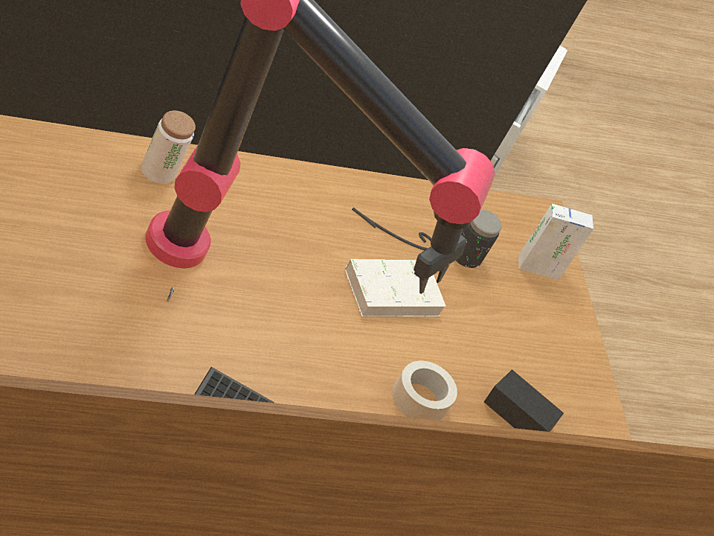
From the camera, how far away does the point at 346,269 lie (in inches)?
155.44

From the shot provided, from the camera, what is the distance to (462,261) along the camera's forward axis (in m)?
4.068

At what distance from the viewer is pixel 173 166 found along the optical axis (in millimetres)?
3880

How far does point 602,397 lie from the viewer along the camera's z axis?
13.071ft

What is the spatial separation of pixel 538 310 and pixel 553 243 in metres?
0.140

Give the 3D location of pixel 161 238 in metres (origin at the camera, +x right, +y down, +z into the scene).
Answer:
(-0.363, -0.055, 3.774)

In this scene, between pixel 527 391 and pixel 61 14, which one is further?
pixel 61 14

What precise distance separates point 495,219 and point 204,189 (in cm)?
67.8

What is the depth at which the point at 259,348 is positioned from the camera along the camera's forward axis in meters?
3.733

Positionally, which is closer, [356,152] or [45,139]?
[45,139]

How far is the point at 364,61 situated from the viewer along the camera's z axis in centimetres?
342.2

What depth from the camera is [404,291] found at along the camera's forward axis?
12.880 feet

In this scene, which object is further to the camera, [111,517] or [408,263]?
[408,263]

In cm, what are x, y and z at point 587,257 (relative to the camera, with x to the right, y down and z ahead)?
(64.3, -3.0, 565.3)

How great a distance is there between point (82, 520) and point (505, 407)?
3.371 feet

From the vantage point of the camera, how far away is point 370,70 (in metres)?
3.424

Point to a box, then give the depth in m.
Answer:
(555, 241), 4.078 m

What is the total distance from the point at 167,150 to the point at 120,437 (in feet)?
3.353
